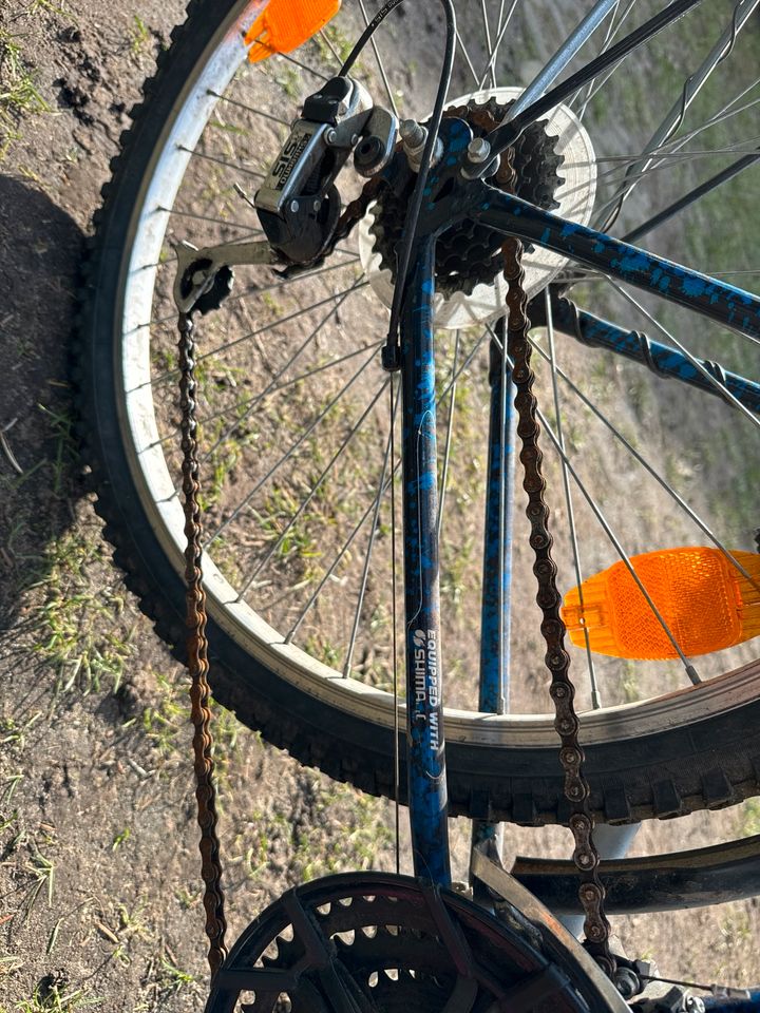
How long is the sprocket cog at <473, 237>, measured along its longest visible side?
11.0 cm
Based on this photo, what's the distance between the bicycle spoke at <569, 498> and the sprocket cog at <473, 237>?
15.1 cm
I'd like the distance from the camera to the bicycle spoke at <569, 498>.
81.5 cm
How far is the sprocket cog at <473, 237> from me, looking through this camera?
75.8 cm
